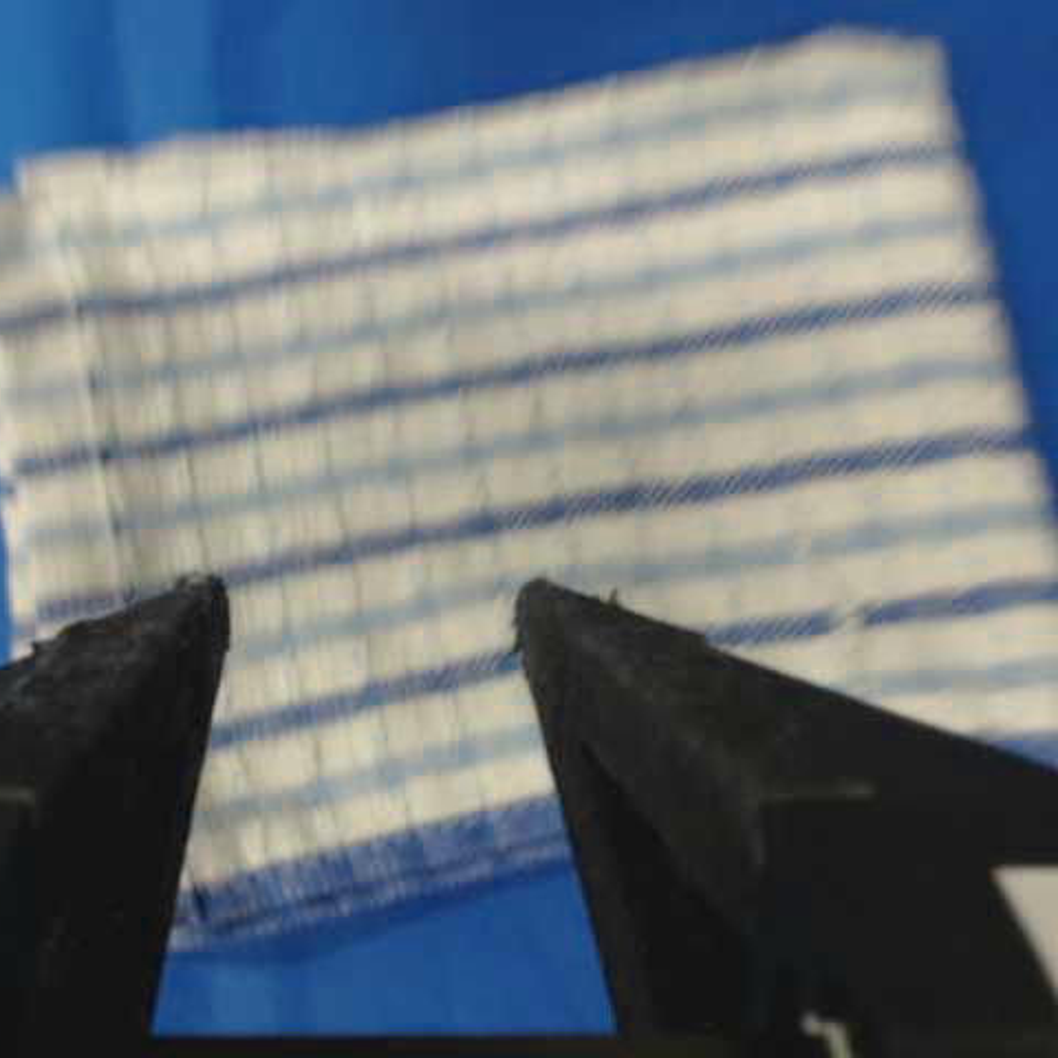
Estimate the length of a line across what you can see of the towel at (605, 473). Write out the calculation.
True size ≈ 18.4 cm
Endpoints: (8, 568), (1023, 407)
Size in the image = √((1023 − 8)² + (568 − 407)²) = 1028 px
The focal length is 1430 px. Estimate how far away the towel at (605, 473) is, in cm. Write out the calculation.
Depth = focal length × true size ÷ size in the image = 1430 × 18.4 ÷ 1028 = 25.6 cm
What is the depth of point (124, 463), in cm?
26.4
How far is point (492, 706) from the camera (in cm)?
25.1
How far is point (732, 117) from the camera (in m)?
0.266
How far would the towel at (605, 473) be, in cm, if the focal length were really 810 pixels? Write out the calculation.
Depth = focal length × true size ÷ size in the image = 810 × 18.4 ÷ 1028 = 14.5 cm
